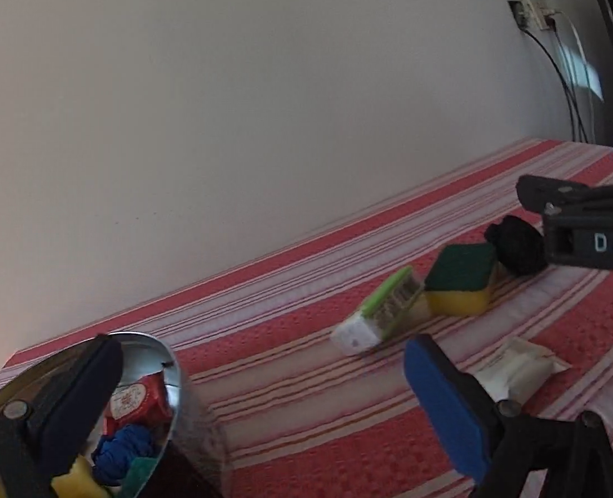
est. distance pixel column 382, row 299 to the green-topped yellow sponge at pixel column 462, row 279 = 0.071 m
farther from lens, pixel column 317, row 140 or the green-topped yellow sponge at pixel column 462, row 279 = pixel column 317, row 140
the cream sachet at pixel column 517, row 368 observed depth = 0.154 m
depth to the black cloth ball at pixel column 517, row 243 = 0.239 m
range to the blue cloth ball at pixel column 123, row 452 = 0.166 m
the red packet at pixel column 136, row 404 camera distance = 0.205 m
